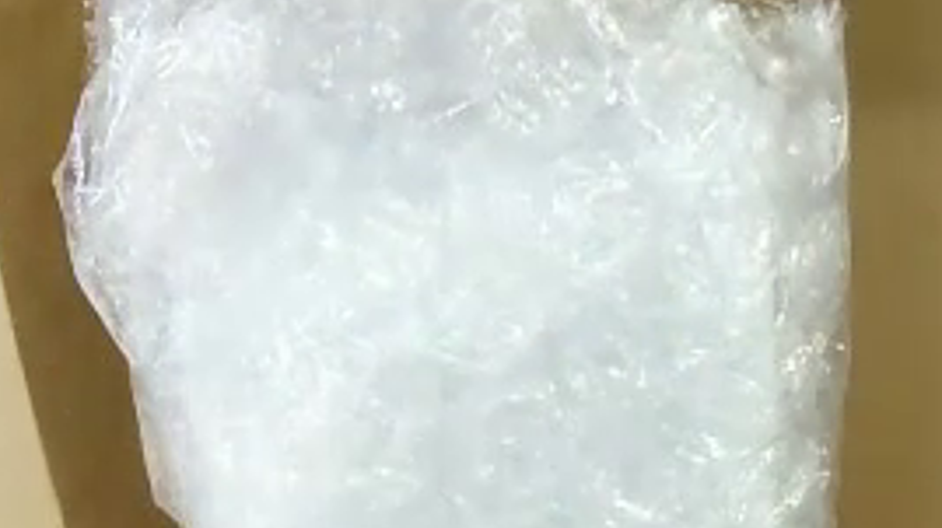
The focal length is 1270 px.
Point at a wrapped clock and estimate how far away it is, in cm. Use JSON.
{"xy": [471, 452], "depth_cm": 9.4}
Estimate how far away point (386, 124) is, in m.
0.083
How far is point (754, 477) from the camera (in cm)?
9.6
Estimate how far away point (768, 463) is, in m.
0.095
